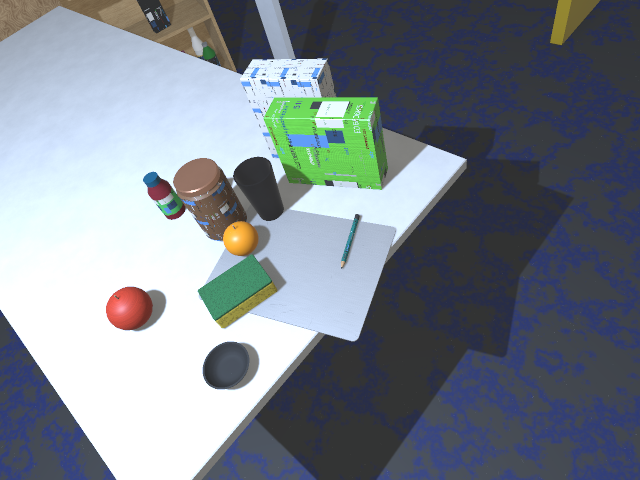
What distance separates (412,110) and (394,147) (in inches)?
44.92

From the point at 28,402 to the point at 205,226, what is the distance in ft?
3.921

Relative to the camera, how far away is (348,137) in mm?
769

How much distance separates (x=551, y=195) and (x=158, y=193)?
4.268 ft

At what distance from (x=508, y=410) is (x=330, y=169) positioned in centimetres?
82.4

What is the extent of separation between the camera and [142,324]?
2.534 ft

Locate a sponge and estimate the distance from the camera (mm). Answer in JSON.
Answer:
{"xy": [237, 291], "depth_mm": 744}

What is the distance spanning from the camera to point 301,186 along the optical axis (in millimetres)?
910

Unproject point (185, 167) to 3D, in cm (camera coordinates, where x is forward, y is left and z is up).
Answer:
(79.6, 23.9, 12.9)

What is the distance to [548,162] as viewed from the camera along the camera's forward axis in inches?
64.24

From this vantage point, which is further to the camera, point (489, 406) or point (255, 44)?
point (255, 44)

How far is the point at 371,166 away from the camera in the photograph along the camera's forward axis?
2.662 ft

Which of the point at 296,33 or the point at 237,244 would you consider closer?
the point at 237,244

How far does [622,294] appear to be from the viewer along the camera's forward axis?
50.96 inches

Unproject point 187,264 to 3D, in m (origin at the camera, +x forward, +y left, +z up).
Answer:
(0.856, 0.253, -0.047)

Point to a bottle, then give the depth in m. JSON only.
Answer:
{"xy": [164, 196], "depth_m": 0.886}

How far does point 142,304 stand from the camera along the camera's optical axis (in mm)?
760

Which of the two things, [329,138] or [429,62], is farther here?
[429,62]

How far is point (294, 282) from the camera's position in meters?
0.774
